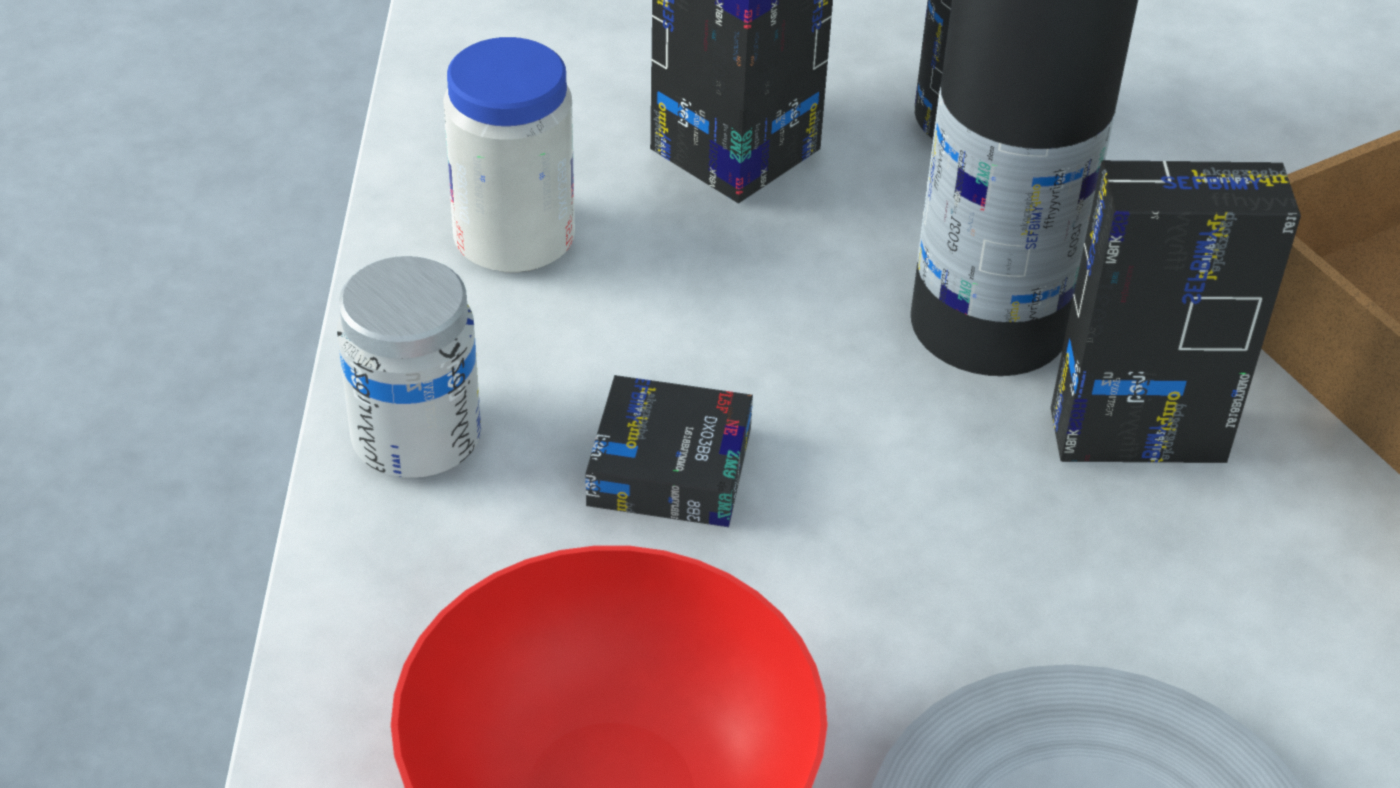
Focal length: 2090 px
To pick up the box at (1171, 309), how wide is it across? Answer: 9.4 cm
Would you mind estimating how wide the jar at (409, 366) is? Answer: 6.5 cm
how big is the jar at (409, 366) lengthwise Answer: 11.2 cm
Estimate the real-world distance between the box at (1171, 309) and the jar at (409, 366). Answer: 36.8 cm
